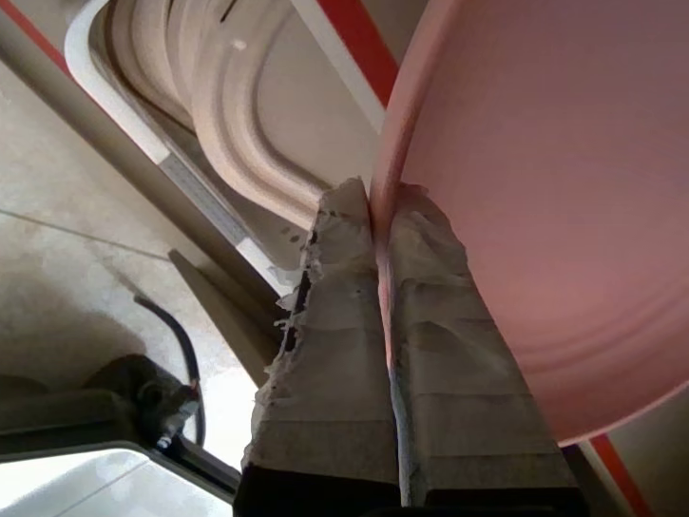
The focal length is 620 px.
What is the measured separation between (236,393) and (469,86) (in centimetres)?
72.5

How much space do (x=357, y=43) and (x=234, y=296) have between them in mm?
440

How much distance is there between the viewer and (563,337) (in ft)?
0.702

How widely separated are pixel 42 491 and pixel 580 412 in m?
0.406

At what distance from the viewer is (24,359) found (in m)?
0.657

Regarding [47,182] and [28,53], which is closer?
[28,53]

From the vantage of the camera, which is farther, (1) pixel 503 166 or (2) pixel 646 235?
(2) pixel 646 235

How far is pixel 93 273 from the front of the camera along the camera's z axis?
0.658 m

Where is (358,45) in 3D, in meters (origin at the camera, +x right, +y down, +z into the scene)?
(0.003, -0.054, 0.154)

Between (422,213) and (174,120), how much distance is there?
268mm

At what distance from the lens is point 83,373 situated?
701mm

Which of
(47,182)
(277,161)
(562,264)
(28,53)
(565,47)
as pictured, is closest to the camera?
(565,47)

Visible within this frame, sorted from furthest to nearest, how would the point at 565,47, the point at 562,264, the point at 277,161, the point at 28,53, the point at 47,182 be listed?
the point at 47,182, the point at 28,53, the point at 277,161, the point at 562,264, the point at 565,47

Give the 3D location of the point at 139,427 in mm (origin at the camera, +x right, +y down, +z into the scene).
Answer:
(-169, 138, 504)

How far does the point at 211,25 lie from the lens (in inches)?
9.51

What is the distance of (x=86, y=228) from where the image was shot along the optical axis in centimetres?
63.4

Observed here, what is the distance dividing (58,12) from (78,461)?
0.351 metres

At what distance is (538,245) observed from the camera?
0.196 meters

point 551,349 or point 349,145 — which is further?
point 349,145

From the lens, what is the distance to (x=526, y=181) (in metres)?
0.182

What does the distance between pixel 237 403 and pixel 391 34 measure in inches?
28.74

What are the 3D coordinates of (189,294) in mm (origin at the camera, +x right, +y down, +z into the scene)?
(-184, 42, 728)

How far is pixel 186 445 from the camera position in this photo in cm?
55.6
